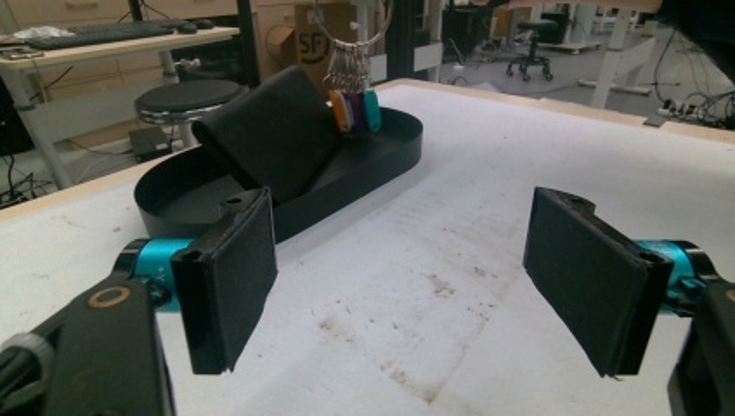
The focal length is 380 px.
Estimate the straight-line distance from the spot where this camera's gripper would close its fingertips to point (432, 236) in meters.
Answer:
0.177

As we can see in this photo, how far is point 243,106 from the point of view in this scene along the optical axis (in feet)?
1.044

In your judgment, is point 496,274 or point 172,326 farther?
point 496,274

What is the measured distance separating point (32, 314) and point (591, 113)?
0.672 meters

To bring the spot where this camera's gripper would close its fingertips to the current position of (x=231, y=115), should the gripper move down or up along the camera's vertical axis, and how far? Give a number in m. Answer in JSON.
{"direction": "up", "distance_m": 0.080}

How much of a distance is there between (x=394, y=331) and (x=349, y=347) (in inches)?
1.05

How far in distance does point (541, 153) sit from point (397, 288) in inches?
10.63

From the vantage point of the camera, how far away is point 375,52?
237.6 centimetres

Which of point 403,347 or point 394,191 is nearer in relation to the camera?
point 403,347

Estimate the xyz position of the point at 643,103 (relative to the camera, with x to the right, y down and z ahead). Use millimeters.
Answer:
(1928, -716, 2581)

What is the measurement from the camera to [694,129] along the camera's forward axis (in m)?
0.478

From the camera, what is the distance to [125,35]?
1.292m

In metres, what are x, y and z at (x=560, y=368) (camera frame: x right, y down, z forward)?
(0.097, 0.081, 0.186)

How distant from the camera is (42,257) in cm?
27.4

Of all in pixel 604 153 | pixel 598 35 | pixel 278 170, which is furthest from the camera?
pixel 598 35

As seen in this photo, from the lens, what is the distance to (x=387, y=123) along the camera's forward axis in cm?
45.4

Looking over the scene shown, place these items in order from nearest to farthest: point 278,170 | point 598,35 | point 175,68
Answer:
point 278,170
point 175,68
point 598,35

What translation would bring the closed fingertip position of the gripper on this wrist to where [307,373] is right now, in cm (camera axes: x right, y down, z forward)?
(-4.0, 7.7, 7.5)

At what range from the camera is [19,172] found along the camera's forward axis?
1.793 m

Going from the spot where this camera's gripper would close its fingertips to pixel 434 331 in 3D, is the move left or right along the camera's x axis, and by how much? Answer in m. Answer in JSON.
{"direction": "right", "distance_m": 0.027}

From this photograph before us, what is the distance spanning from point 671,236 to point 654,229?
0.039 ft

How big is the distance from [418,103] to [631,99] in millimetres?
2833

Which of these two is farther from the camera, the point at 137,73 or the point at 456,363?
the point at 137,73

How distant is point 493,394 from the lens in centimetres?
17.5

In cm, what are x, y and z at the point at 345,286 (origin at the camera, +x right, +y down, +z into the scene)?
(-1.3, 5.1, 24.0)

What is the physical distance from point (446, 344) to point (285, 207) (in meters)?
0.144

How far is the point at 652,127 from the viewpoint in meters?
0.493
